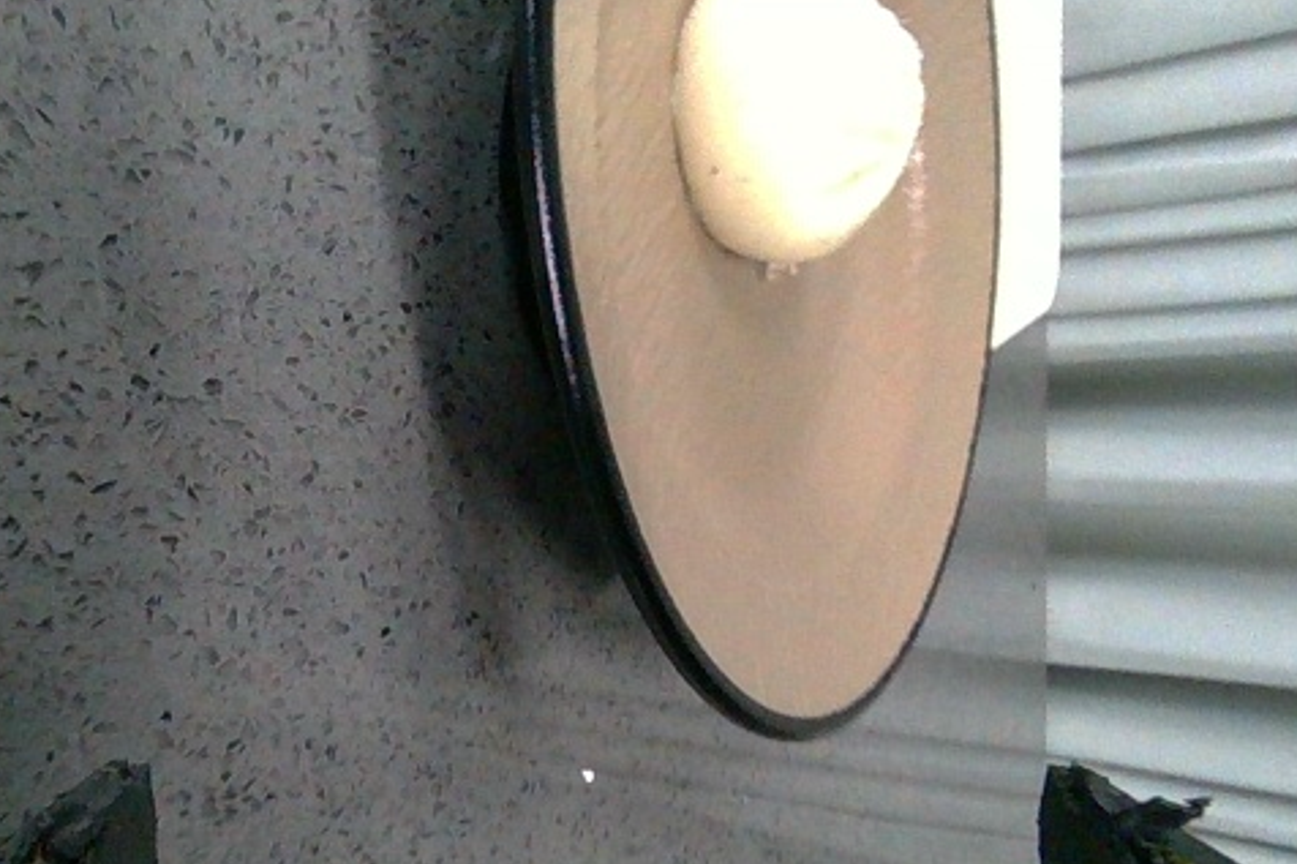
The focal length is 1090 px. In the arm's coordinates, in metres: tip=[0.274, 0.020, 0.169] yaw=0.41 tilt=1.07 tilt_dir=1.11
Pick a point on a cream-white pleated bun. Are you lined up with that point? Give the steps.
Cream-white pleated bun: pixel (799, 72)
Going straight down, the gripper lands at: (99, 743)
Error right in the picture ≈ 0.091 m
Error up in the picture ≈ 0.114 m
Picture right, in the arm's axes = (cos(yaw), sin(yaw)) = (cos(0.41), sin(0.41)) = (0.917, 0.399)
Picture up, in the arm's axes = (-sin(yaw), cos(yaw)) = (-0.399, 0.917)
Move = error right × picture right + error up × picture up = 0.091 × (0.917, 0.399) + 0.114 × (-0.399, 0.917) = (0.038, 0.141) m
New position = tip + move = (0.274, 0.020) + (0.038, 0.141) = (0.312, 0.161) m
Length of the move = √(0.038² + 0.141²) = 0.146 m
Lined up (within 0.02 m)? 0.146 ≥ 0.02, so no
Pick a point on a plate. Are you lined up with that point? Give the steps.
Plate: pixel (775, 432)
Going straight down, the gripper lands at: (99, 743)
Error right in the picture ≈ 0.150 m
Error up in the picture ≈ 0.064 m
Picture right, in the arm's axes = (cos(yaw), sin(yaw)) = (cos(0.41), sin(0.41)) = (0.917, 0.399)
Picture up, in the arm's axes = (-sin(yaw), cos(yaw)) = (-0.399, 0.917)
Move = error right × picture right + error up × picture up = 0.150 × (0.917, 0.399) + 0.064 × (-0.399, 0.917) = (0.112, 0.119) m
New position = tip + move = (0.274, 0.020) + (0.112, 0.119) = (0.386, 0.139) m
Length of the move = √(0.112² + 0.119²) = 0.163 m
Lined up (within 0.02 m)? 0.163 ≥ 0.02, so no
